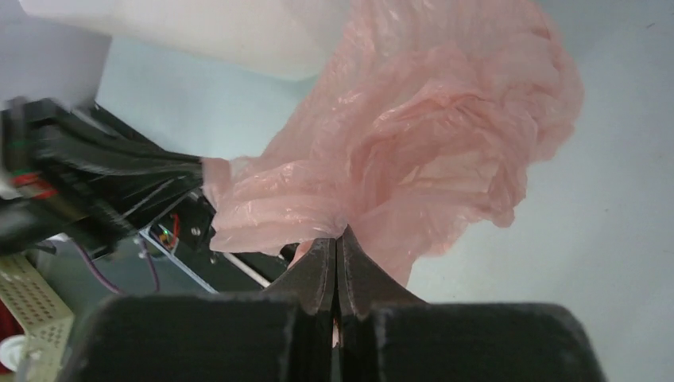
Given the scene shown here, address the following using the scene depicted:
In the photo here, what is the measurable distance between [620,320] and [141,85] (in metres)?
0.75

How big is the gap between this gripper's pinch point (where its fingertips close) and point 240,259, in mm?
421

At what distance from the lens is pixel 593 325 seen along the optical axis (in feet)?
1.17

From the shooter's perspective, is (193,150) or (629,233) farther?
(193,150)

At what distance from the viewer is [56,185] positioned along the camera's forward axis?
0.20 metres

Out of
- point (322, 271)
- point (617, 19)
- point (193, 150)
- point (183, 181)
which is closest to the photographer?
point (322, 271)

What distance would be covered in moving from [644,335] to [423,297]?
22.0 cm

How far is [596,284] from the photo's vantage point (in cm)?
35.4

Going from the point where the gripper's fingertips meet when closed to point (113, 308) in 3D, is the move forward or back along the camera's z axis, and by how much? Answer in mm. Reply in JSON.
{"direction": "back", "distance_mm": 116}

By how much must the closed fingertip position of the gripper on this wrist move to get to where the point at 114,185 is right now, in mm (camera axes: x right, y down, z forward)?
(-154, -21, 85)

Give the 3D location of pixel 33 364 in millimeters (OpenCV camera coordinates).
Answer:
(-606, 343, 673)

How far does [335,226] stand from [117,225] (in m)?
0.20

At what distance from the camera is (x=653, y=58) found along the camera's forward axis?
328mm

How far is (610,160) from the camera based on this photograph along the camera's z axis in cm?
34.4

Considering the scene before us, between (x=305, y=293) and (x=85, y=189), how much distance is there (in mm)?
209

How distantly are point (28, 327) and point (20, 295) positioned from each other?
8.4 cm

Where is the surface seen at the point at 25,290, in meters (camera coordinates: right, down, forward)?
(-0.635, 0.200, 0.686)

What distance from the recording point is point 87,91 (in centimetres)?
66.9

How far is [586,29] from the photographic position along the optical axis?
346 millimetres

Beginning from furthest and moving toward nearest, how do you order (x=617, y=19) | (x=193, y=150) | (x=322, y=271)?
(x=193, y=150) → (x=617, y=19) → (x=322, y=271)

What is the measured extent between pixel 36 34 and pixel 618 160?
0.86 meters

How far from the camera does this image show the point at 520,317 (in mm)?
32

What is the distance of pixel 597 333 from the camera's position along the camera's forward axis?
35.6 cm

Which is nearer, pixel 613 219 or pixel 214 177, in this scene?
pixel 214 177

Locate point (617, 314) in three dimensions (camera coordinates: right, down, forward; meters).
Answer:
(0.285, 0.127, 0.349)

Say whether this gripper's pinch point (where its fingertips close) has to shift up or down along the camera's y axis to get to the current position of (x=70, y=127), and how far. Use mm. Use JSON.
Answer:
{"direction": "up", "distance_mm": 56}

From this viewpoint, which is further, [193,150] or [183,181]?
[193,150]
